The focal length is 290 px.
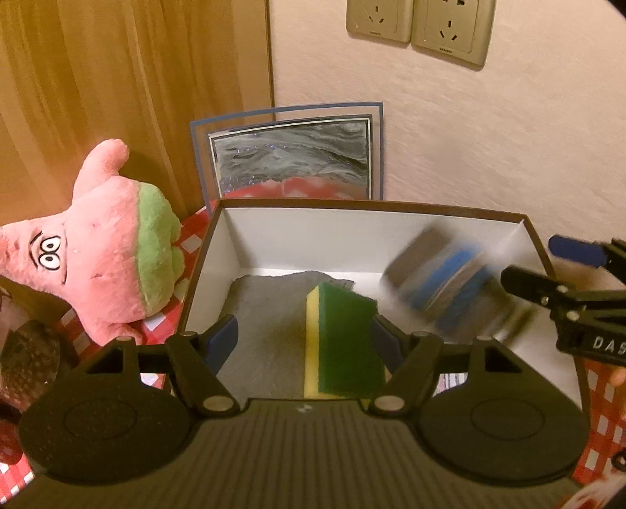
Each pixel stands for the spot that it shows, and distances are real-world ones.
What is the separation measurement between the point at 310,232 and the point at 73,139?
28.4 centimetres

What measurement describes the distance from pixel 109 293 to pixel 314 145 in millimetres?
262

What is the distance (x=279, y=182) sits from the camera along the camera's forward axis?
1.052 feet

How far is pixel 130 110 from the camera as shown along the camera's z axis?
0.264m

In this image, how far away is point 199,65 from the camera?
29.9 cm

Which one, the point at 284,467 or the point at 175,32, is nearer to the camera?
the point at 284,467

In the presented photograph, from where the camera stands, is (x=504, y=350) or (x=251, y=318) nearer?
(x=504, y=350)

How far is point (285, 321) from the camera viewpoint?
0.894 ft

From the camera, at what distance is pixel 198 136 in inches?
10.91

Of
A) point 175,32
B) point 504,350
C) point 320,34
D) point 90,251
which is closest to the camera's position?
point 504,350

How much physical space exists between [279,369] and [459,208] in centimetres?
22.9

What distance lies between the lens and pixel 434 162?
321 millimetres

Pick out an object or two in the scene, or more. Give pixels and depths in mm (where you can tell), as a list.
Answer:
- blurred blue sponge [446,282]
- box [391,208]: 269 mm
- green sponge [344,333]: 249 mm

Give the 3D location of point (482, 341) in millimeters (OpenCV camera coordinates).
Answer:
(61, 31, 82)

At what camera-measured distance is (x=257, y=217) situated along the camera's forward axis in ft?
0.947

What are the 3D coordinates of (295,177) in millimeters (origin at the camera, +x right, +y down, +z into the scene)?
(-10, -82, 322)

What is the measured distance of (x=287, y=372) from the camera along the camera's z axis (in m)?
0.231

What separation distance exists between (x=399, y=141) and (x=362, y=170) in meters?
0.067
